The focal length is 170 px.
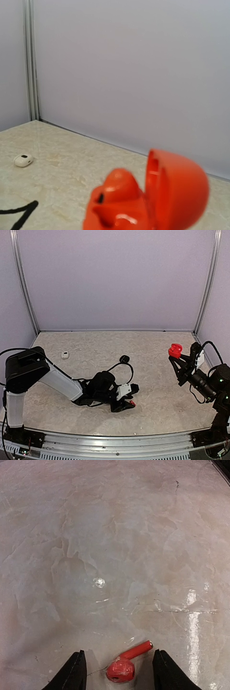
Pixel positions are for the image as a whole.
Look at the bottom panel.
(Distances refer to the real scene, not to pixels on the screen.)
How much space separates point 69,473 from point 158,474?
141 mm

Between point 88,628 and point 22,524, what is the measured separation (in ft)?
0.489

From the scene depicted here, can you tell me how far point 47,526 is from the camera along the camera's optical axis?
0.548 ft

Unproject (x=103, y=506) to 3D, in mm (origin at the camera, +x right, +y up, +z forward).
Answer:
(-13, 76, 178)

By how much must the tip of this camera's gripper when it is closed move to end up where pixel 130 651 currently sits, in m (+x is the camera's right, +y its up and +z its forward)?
(0.007, 0.004, 0.003)

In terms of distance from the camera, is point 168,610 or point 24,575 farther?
point 24,575

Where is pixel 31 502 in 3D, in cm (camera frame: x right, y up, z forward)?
(-11.5, 10.0, 19.9)

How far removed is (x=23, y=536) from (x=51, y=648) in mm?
123

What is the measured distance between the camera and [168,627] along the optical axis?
106mm

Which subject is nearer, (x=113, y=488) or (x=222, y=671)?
(x=222, y=671)

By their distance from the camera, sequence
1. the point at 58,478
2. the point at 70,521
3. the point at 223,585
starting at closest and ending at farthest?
1. the point at 223,585
2. the point at 70,521
3. the point at 58,478

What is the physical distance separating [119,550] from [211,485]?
192 millimetres

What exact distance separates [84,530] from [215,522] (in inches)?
5.48

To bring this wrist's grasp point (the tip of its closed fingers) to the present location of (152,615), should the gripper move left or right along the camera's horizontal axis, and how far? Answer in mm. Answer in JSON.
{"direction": "right", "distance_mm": 23}

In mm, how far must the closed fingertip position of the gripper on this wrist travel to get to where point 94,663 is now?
17

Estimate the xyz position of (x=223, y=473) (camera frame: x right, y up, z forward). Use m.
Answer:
(0.202, 0.189, 0.229)

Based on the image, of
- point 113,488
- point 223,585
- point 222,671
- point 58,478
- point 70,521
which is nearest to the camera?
point 222,671

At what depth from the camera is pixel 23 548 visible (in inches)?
6.04

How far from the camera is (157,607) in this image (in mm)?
115

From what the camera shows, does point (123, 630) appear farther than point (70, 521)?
No

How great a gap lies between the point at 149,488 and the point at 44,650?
0.210 meters

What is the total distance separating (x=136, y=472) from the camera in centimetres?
22.2

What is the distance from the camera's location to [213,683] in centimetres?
8.2

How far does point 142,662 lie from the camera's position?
9.6 centimetres

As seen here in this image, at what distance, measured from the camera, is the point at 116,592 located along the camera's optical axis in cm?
12.3

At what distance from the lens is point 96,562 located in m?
0.138

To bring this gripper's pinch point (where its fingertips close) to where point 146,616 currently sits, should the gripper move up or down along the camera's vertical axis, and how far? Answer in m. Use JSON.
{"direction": "up", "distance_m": 0.022}
